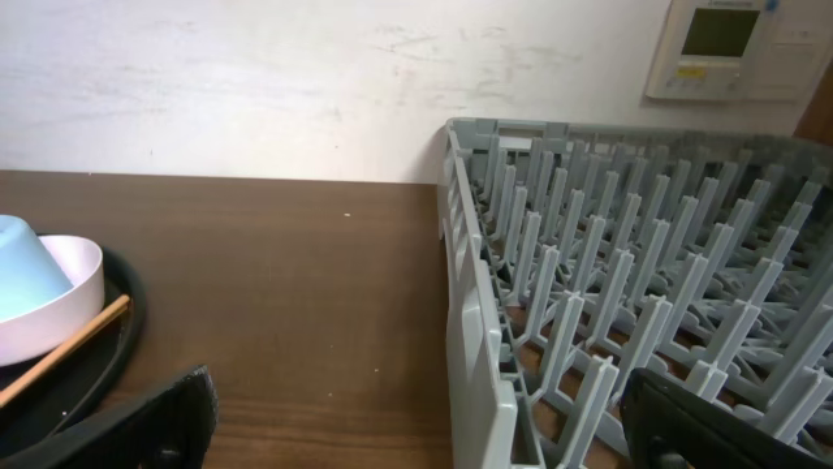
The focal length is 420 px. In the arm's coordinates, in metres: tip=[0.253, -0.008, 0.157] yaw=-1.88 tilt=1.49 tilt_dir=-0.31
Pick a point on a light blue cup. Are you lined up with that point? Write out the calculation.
Light blue cup: pixel (35, 282)
Spot straight below the gripper: below the picture
Gap right in the picture: about -0.273 m
Gap up in the picture: about 0.180 m
Picture right, in the arm's axes = (cos(yaw), sin(yaw)) = (cos(-1.88), sin(-1.88)) = (-0.304, -0.953)
Picture up, in the arm's axes = (-sin(yaw), cos(yaw)) = (0.953, -0.304)
Move = gap right * picture right + gap up * picture up = -0.273 * (-0.304, -0.953) + 0.180 * (0.953, -0.304) = (0.255, 0.205) m
New position = tip + move = (0.253, -0.008) + (0.255, 0.205) = (0.508, 0.197) m
Length of the move = sqrt(0.255^2 + 0.205^2) = 0.327 m
Lined up (within 0.02 m)? 0.327 >= 0.02, so no
